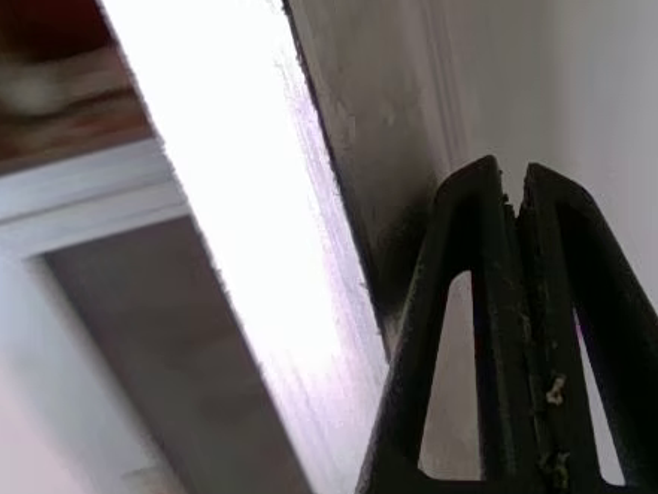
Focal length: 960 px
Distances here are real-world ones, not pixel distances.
**I'd like to know the distance between pixel (126, 145) and pixel (29, 52).**
It's about 0.109 m.

**is pixel (18, 287) closer than 1 m to the camera
Yes or no?**
Yes

**In this picture, how far from the camera is pixel (39, 332)?**
Looks like 0.789 m.

**How far does pixel (63, 102) lie from the point of view of this shot?**
Looks like 0.742 m.

**From this vantage point, how far off is pixel (126, 145)?**
Its depth is about 0.692 m.

**How far off is pixel (5, 91) from whoever took this picture?**
Pixel (5, 91) sits about 0.732 m away.

**I want to know how far pixel (63, 102) is from pixel (39, 332).**
That's roughly 0.182 m.

